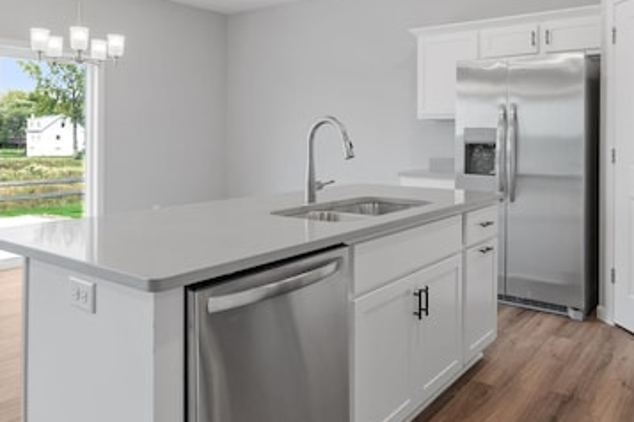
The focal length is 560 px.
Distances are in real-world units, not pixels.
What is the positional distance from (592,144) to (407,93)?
2.10 m

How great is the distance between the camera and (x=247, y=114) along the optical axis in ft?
22.4

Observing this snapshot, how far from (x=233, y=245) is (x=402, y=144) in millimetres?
4091

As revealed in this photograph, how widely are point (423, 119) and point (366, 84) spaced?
90cm

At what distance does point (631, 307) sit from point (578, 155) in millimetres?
1001

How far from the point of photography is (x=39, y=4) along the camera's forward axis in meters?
5.11

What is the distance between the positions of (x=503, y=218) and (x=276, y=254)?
2851mm

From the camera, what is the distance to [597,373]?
2839 millimetres

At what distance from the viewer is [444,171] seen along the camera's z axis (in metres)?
5.10

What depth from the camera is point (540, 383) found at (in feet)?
8.98

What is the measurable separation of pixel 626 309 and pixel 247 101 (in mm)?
4803

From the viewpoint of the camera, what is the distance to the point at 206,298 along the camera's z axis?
1357 mm

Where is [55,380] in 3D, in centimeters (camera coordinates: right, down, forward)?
(-68, 44, 157)

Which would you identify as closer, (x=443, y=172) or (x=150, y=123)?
(x=443, y=172)

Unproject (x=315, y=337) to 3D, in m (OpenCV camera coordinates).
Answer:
(0.00, 0.37, 1.69)

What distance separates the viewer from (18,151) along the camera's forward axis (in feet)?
17.3

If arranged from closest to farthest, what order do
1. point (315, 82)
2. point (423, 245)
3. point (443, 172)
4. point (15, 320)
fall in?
point (423, 245)
point (15, 320)
point (443, 172)
point (315, 82)

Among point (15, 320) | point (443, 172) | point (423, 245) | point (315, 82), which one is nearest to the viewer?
point (423, 245)

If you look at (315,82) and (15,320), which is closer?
(15,320)

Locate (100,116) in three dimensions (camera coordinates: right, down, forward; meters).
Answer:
(-2.16, -0.97, 5.68)

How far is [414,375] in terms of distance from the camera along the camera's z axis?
2.25 m

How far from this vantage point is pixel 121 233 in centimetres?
183

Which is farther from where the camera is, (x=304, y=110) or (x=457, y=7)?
(x=304, y=110)
